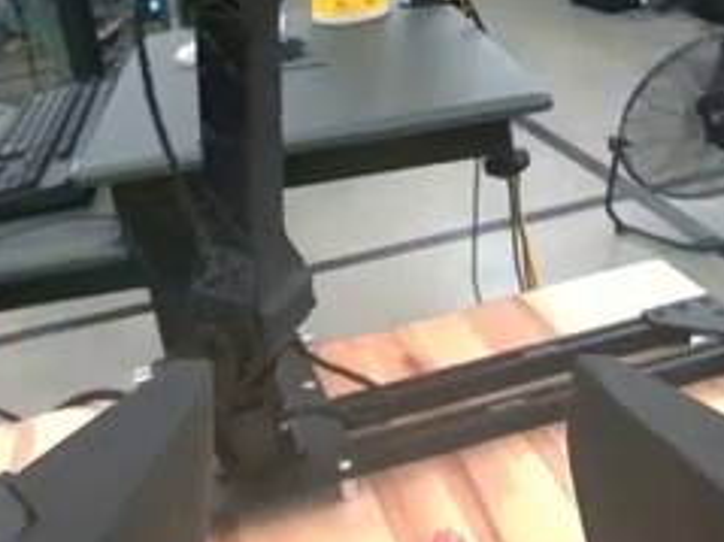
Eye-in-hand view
[request] What distance is the point at (x=634, y=346) from the camera at, in metres? A rough figure will do. Answer in a sentence.
[reply] The camera is separated from the point at (x=634, y=346) by 0.77 m.
[request] Is it the point at (x=680, y=74) or the point at (x=377, y=449) that's closer to the camera? Answer in a sentence.
[reply] Between the point at (x=377, y=449) and the point at (x=680, y=74), the nearer to the camera turns out to be the point at (x=377, y=449).
[request] Depth comparison between the point at (x=10, y=383) and the point at (x=219, y=7): which is farther? Answer in a sentence.
[reply] Of the point at (x=10, y=383) and the point at (x=219, y=7), the more distant from the viewpoint is the point at (x=10, y=383).
[request] What's the range from the camera to the point at (x=101, y=174), in metres? A rough figure will do. Answer in a sentence.
[reply] The point at (x=101, y=174) appears at a camera distance of 0.92 m.
[request] Report the depth value at the point at (x=228, y=337). I need it in metres. A rough figure will do. Answer in a sentence.
[reply] Along the camera's viewing axis, the point at (x=228, y=337) is 0.62 m out.
[request] Distance between the point at (x=228, y=337) and the point at (x=101, y=174) please
I need it in metres. A rough figure will do. Answer in a sentence.
[reply] The point at (x=228, y=337) and the point at (x=101, y=174) sit about 0.37 m from each other.
[request] Distance of the point at (x=634, y=346) relative to the point at (x=10, y=383), in metres? A rough figure will do. Answer in a sentence.
[reply] The actual distance between the point at (x=10, y=383) and the point at (x=634, y=346) is close to 2.12 m.
